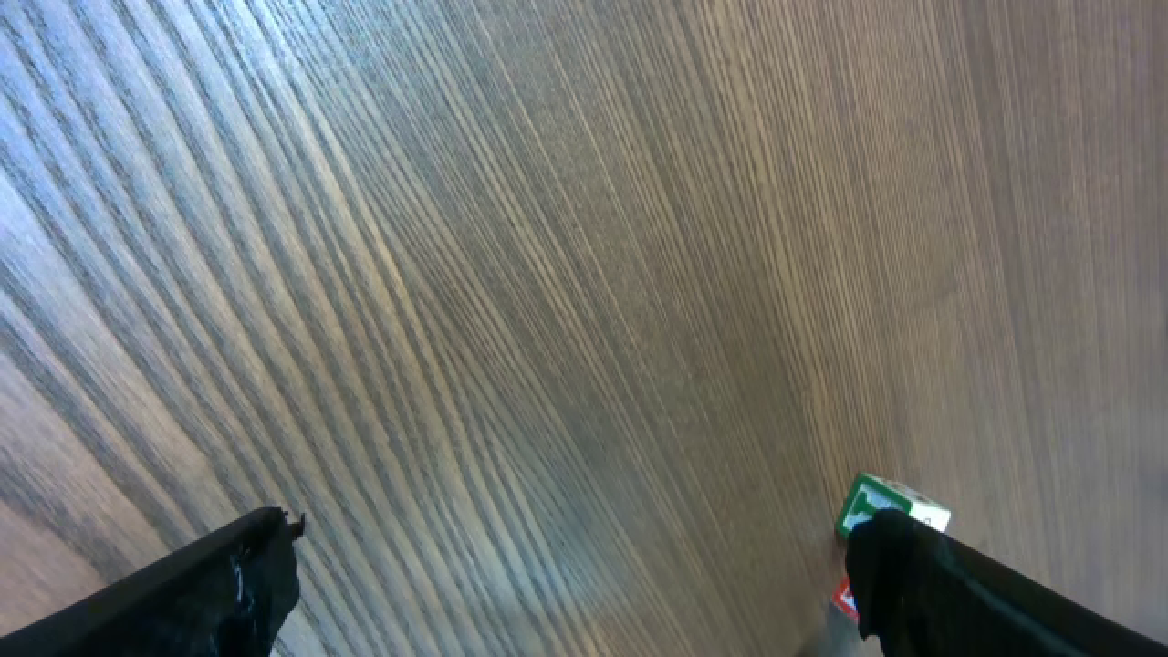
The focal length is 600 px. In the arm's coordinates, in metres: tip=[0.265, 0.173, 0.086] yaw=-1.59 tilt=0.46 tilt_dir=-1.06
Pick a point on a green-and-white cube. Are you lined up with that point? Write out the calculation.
Green-and-white cube: pixel (878, 493)
Going straight down, the gripper lands at: (454, 369)
Error right in the picture ≈ 0.185 m
Error up in the picture ≈ -0.075 m
Picture right, in the arm's axes = (cos(yaw), sin(yaw)) = (cos(-1.59), sin(-1.59)) = (-0.019, -1.000)
Picture up, in the arm's axes = (-sin(yaw), cos(yaw)) = (1.000, -0.019)
Move = error right × picture right + error up × picture up = 0.185 × (-0.019, -1.000) + (-0.075) × (1.000, -0.019) = (-0.079, -0.184) m
Goal = tip + move = (0.265, 0.173) + (-0.079, -0.184) = (0.186, -0.011) m
Length of the move = √((-0.079)² + (-0.184)²) = 0.200 m
Lined up (within 0.02 m)? 0.200 ≥ 0.02, so no
